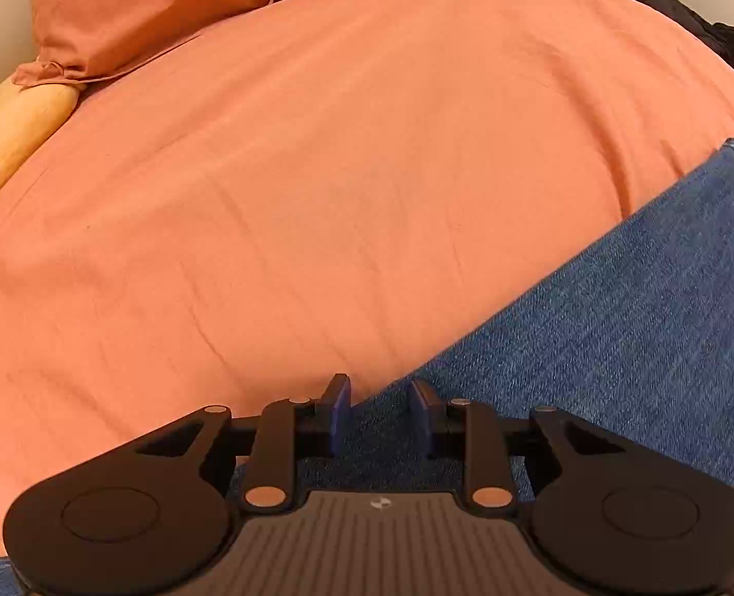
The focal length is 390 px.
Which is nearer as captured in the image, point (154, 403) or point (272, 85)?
point (154, 403)

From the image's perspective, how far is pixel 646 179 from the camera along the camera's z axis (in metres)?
0.195

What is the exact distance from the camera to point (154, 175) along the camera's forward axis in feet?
0.762

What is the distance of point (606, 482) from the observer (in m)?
0.057

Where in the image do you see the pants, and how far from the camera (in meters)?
[610, 335], 0.154 meters

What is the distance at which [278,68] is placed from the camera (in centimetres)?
27.8

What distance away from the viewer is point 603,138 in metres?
0.213

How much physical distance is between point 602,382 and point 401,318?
0.097 meters

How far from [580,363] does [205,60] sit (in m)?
0.406

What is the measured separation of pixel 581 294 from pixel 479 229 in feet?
0.201

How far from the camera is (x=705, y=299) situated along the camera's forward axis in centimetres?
15.1

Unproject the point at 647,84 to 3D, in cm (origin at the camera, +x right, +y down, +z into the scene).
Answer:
(26.0, -19.9, 24.6)

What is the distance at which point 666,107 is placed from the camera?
9.12 inches

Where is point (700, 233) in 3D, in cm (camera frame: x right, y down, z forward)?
(20.8, -4.0, 17.1)

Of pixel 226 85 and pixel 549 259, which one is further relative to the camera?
pixel 226 85

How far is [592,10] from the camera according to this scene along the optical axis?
319mm

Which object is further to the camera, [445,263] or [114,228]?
[114,228]

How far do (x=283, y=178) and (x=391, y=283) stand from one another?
0.095 metres
